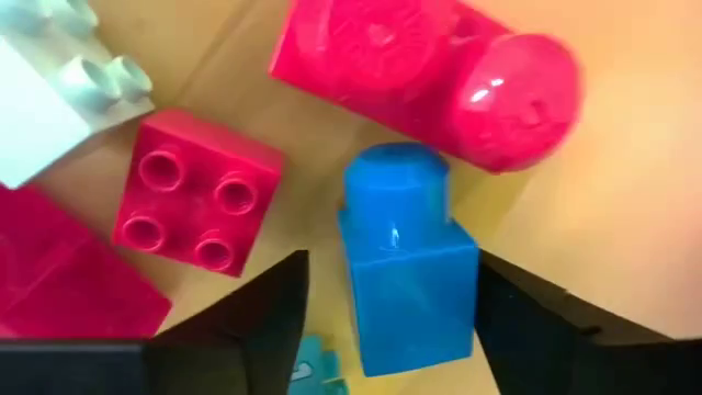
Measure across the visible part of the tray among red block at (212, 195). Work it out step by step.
Real size ~ 3.0 cm
Edges: (129, 172), (266, 210)
Size in pixels = sqrt((266 - 129)**2 + (210 - 172)**2) = 142 px
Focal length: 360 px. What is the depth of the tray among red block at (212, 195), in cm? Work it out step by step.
Distance = focal length * real size / size in pixels = 360 * 3.0 / 142 = 7.6 cm
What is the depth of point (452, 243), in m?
0.08
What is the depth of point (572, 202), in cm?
12.3
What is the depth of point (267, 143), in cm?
9.9
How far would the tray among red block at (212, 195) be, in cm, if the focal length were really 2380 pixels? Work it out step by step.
Distance = focal length * real size / size in pixels = 2380 * 3.0 / 142 = 50.3 cm
